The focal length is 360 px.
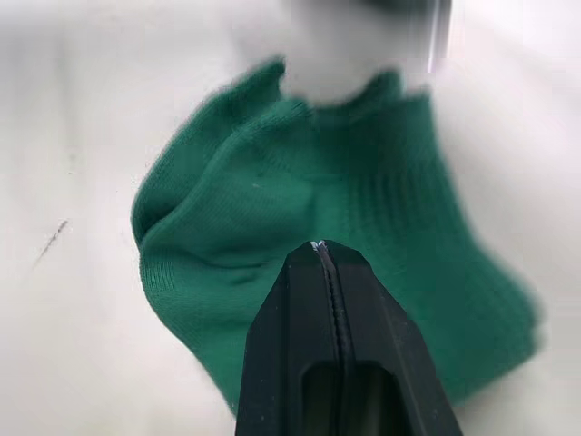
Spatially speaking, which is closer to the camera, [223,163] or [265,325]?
[265,325]

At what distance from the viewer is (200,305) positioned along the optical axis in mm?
97

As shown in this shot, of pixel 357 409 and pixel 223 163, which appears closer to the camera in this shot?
pixel 357 409

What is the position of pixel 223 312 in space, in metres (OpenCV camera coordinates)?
(-0.018, 0.026, 0.097)

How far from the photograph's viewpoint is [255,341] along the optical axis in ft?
0.210

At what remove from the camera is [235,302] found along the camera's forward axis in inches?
3.88

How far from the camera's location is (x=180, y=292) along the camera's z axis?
0.315ft

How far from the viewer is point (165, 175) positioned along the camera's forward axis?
0.106m

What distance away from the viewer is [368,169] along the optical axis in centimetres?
11.7

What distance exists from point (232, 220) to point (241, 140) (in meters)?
0.025

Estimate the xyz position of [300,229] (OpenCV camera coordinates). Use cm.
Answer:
(0.3, 0.4, 10.9)

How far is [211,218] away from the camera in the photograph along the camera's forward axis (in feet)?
0.321

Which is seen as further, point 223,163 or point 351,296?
point 223,163

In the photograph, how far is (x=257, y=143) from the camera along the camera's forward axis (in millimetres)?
109

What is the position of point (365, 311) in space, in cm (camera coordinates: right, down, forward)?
(1.4, 1.8, 6.5)

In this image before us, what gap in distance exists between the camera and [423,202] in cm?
10.9

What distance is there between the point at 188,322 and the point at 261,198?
4.0cm

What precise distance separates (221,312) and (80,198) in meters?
0.092

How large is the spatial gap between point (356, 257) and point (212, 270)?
0.042m

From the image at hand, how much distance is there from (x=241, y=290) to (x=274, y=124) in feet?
0.168

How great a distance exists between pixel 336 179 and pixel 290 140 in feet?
0.065
